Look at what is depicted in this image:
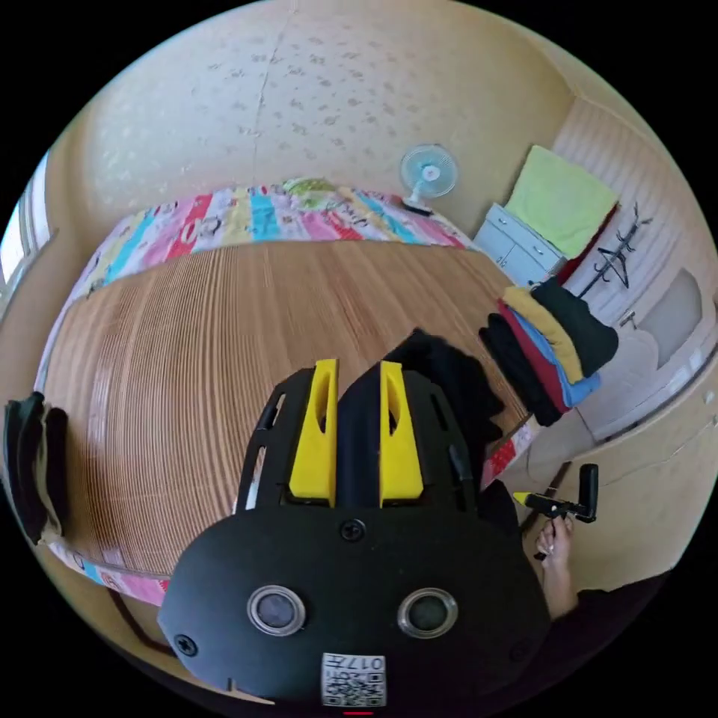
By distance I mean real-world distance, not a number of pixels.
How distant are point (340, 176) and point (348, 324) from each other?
1115 mm

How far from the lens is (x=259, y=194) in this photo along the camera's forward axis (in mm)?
753

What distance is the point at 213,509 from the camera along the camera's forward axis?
0.20m

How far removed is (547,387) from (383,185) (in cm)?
140.4

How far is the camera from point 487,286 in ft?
2.32

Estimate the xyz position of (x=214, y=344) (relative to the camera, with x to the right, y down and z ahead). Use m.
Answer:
(-0.280, -0.040, 0.337)

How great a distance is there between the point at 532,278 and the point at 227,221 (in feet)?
6.76

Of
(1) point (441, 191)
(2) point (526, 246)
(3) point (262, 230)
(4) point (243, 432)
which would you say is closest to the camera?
(4) point (243, 432)

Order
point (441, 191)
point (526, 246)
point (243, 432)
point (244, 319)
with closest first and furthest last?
point (243, 432) < point (244, 319) < point (441, 191) < point (526, 246)

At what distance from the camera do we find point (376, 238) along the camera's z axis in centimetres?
69.0

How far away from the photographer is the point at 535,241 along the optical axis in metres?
1.19

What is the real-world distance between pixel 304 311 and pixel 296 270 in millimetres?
153

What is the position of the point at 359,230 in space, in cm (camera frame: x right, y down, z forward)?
(-1.6, -50.9, 70.1)

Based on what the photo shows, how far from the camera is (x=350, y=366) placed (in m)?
0.38

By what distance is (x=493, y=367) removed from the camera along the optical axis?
19.07 inches

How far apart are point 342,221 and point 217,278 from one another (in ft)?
1.79

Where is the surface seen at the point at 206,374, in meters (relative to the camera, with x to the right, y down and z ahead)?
(-0.273, 0.015, 0.305)

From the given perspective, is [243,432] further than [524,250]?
No

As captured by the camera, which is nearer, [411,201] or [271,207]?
[271,207]

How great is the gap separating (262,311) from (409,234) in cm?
72.4

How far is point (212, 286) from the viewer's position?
1.324ft

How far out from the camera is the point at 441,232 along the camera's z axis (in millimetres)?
921

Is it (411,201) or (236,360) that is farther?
(411,201)
